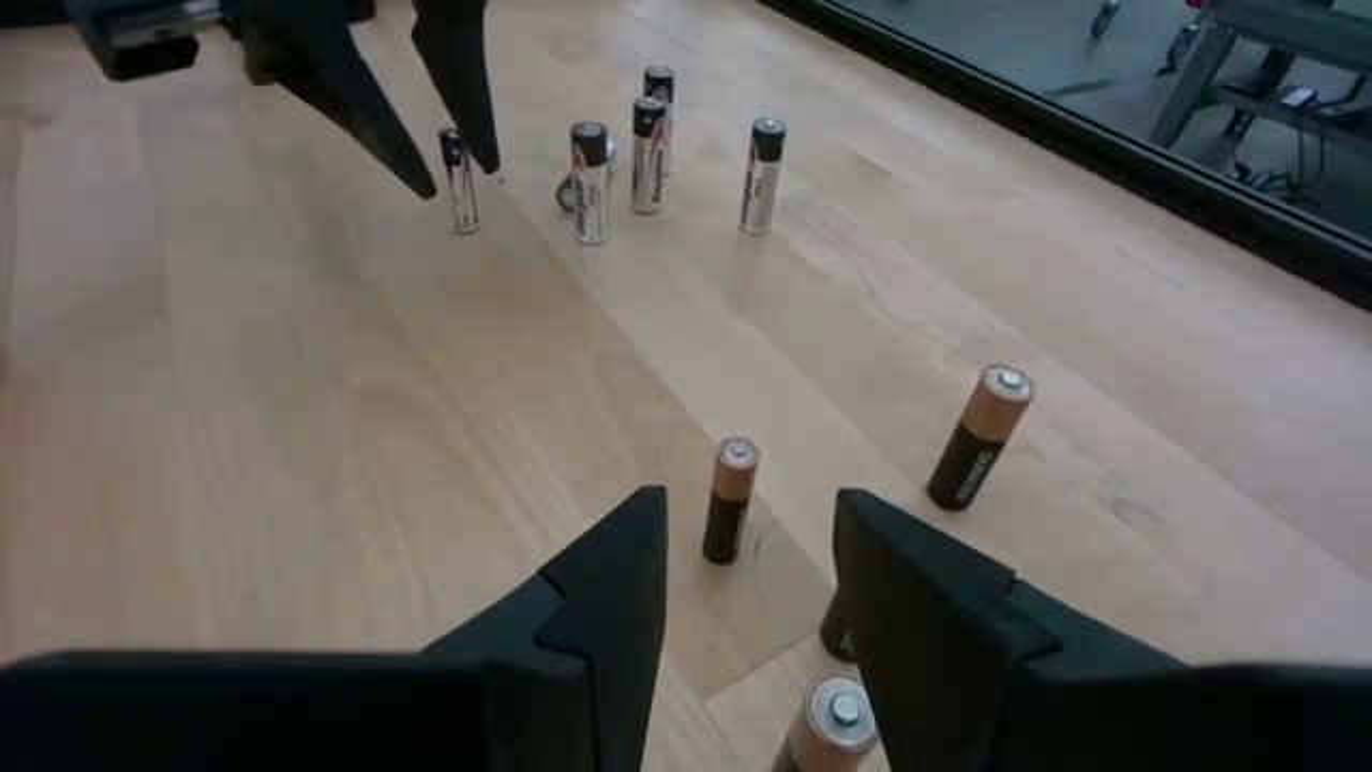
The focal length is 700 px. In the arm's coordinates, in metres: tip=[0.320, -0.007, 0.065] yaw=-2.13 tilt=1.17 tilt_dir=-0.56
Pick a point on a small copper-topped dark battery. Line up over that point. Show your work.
Small copper-topped dark battery: at (1002, 395)
Going straight down, the gripper lands at: (735, 706)
Offset right in the image ≈ 0.068 m
Offset up in the image ≈ 0.059 m
Image right, in the arm's axes = (cos(yaw), sin(yaw)) = (cos(-2.13), sin(-2.13)) = (-0.531, -0.848)
Image up, in the arm's axes = (-sin(yaw), cos(yaw)) = (0.848, -0.531)
Move = offset right · image right + offset up · image up = 0.068 · (-0.531, -0.848) + 0.059 · (0.848, -0.531) = (0.014, -0.089) m
Goal = tip + move = (0.320, -0.007) + (0.014, -0.089) = (0.334, -0.096) m
Distance to move = √(0.014² + (-0.089)²) = 0.090 m
Already lined up (within 0.02 m)? 0.090 ≥ 0.02, so no
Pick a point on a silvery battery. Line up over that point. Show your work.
Silvery battery: at (768, 129)
Going straight down, the gripper lands at: (735, 706)
Offset right in the image ≈ 0.020 m
Offset up in the image ≈ 0.205 m
Image right, in the arm's axes = (cos(yaw), sin(yaw)) = (cos(-2.13), sin(-2.13)) = (-0.531, -0.848)
Image up, in the arm's axes = (-sin(yaw), cos(yaw)) = (0.848, -0.531)
Move = offset right · image right + offset up · image up = 0.020 · (-0.531, -0.848) + 0.205 · (0.848, -0.531) = (0.163, -0.126) m
Goal = tip + move = (0.320, -0.007) + (0.163, -0.126) = (0.483, -0.133) m
Distance to move = √(0.163² + (-0.126)²) = 0.206 m
Already lined up (within 0.02 m)? 0.206 ≥ 0.02, so no
